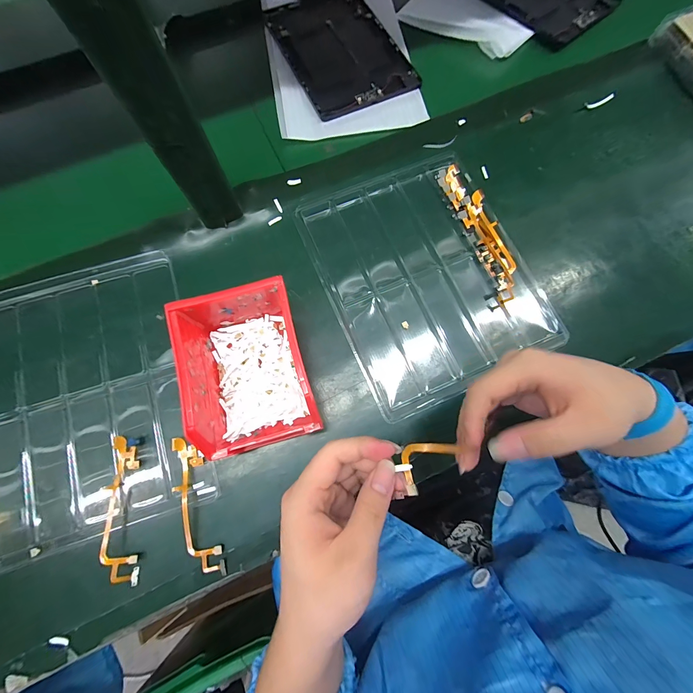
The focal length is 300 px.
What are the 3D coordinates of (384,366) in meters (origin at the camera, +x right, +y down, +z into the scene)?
(0.041, 0.021, 0.325)

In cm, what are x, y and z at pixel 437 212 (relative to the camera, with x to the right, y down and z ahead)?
(11.2, -16.5, 37.3)

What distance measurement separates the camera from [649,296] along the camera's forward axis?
359 millimetres

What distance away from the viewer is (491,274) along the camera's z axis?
1.154 feet

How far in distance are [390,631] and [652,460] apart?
26.5 centimetres

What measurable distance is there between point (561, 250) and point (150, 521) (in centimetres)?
53.6

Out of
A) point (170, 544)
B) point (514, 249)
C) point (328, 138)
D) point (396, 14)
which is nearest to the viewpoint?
point (170, 544)

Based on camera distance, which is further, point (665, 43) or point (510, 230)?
point (665, 43)

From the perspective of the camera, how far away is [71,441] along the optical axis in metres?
0.30

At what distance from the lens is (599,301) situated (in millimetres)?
354

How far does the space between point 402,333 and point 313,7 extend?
0.57 metres

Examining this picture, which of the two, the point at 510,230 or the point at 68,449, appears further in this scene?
the point at 510,230

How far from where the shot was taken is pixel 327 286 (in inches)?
13.69

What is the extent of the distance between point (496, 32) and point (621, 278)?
408 mm

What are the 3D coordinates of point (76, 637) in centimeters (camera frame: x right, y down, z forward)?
(-23.9, 25.7, 26.8)

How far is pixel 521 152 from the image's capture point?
40.7 cm

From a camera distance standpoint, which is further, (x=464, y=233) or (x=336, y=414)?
(x=464, y=233)

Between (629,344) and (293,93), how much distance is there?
1.767ft

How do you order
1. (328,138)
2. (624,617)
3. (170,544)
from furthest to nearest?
1. (328,138)
2. (170,544)
3. (624,617)

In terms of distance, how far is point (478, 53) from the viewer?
0.47 m

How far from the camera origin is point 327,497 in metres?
0.20

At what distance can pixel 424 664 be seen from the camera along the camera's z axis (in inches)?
9.77

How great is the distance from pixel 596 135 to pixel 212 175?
511 millimetres
